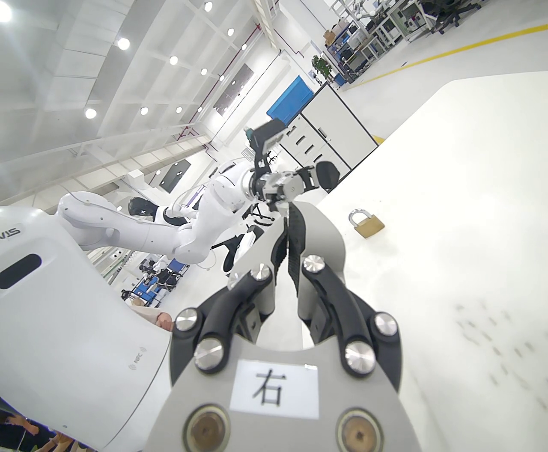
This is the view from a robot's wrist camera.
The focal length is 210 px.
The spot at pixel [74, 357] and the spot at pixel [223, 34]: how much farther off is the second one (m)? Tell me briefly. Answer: 4.11 m more distance.
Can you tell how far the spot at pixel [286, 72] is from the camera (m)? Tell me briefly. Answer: Estimated at 5.22 m.
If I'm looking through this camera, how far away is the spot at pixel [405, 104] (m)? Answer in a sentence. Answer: Its depth is about 2.13 m.
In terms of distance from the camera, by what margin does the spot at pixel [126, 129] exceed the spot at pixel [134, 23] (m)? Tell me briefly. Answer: 1.32 m, approximately.
